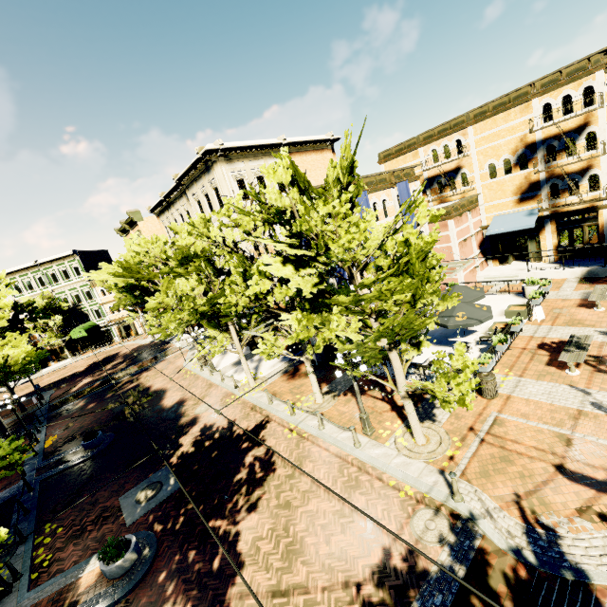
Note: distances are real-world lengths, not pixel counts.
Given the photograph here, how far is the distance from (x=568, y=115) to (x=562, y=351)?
16.3 metres

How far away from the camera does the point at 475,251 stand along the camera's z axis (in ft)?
78.2

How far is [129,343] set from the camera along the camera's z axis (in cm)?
4294

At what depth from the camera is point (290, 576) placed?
25.8 feet

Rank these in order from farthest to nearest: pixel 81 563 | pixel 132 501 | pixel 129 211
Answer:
pixel 129 211
pixel 132 501
pixel 81 563

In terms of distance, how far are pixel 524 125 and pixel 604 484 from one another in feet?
72.8

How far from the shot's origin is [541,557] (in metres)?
6.69

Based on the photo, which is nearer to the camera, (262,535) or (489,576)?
(489,576)

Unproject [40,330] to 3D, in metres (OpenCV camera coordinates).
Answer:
(-35.07, 3.60, 40.44)

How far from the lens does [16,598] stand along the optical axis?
9.43 metres

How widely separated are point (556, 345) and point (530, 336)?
1339 mm

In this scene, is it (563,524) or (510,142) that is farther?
(510,142)

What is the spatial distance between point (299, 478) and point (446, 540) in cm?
496

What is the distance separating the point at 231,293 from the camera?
12680 mm

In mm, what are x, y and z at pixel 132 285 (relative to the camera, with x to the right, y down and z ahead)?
(-12418, -1342, 22016)

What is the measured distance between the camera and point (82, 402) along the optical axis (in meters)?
25.2

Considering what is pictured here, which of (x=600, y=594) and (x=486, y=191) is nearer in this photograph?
(x=600, y=594)

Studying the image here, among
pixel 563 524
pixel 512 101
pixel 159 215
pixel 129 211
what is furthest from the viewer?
pixel 129 211

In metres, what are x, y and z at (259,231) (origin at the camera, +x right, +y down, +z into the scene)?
(-1.78, -2.89, 12.23)

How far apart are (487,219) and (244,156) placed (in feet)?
63.3

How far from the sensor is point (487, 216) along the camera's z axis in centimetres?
2419

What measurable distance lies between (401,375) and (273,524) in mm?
6108

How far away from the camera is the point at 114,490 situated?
13234 mm
